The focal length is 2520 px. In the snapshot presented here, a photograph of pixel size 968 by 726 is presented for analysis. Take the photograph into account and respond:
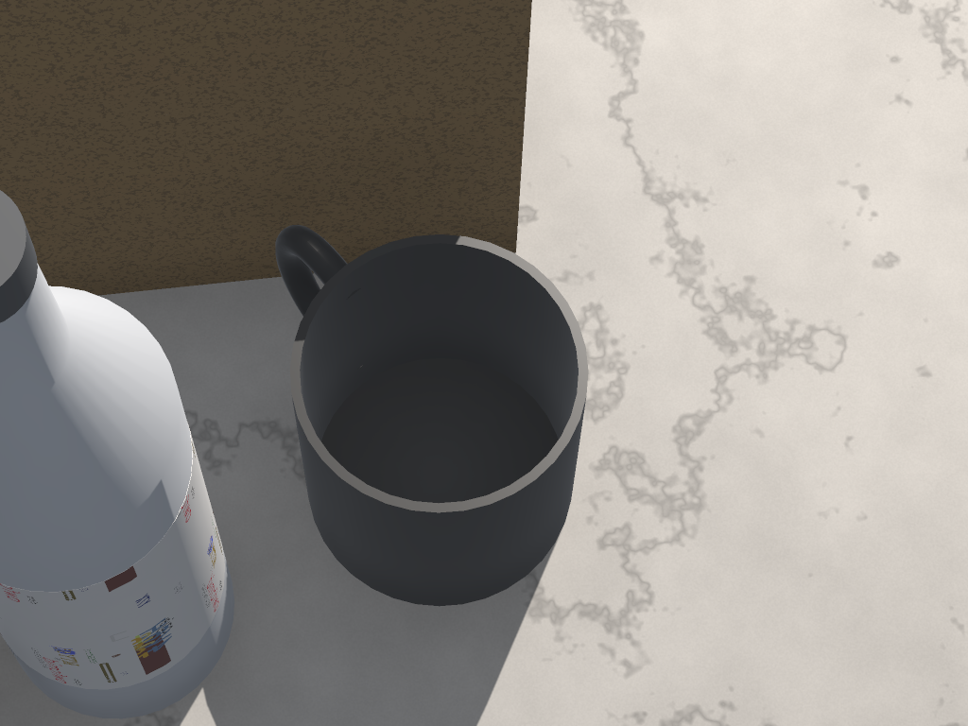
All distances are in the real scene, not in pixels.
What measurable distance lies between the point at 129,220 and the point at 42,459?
21.1 centimetres

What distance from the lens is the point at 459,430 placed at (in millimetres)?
864

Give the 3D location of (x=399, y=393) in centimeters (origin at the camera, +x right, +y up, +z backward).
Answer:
(-2.9, -1.1, -86.8)

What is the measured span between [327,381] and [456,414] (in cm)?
5.5

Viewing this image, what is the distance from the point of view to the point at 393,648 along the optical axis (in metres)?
0.840

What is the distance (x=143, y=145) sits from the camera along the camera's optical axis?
2.563 feet

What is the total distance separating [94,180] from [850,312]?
0.887 feet

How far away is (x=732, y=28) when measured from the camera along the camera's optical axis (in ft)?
3.041

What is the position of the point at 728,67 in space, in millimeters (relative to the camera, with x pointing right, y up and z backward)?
(89, 108, -921)

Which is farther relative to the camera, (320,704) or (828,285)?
(828,285)

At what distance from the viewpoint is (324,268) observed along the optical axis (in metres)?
0.793

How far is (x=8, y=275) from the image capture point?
0.560m

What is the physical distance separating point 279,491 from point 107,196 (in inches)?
4.73

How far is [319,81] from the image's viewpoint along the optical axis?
0.756 metres

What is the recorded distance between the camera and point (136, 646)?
0.757 m

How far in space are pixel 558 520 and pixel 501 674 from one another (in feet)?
0.181

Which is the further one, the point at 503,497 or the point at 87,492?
the point at 503,497

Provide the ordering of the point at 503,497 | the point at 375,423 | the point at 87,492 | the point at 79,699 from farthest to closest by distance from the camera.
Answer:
the point at 375,423 > the point at 79,699 > the point at 503,497 > the point at 87,492

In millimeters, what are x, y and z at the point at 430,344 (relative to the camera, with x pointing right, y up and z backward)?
(-18, 6, -861)

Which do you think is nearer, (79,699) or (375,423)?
(79,699)

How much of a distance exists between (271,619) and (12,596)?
156 millimetres

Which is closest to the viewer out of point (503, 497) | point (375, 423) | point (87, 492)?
point (87, 492)

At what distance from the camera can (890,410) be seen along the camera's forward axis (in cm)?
87.3
